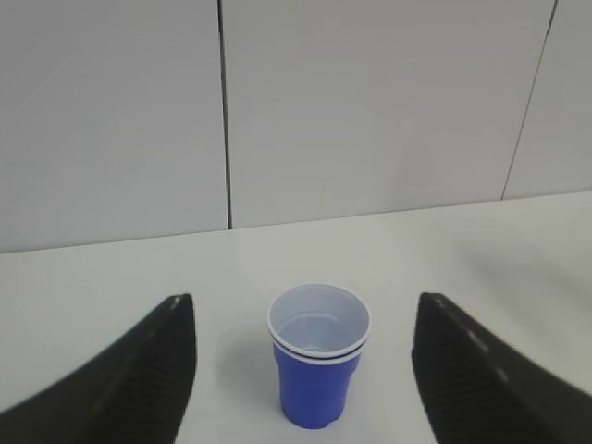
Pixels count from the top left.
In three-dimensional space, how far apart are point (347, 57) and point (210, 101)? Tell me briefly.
Estimated: 6 in.
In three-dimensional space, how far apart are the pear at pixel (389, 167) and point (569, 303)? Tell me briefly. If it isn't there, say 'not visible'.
not visible
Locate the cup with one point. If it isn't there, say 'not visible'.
(317, 366)
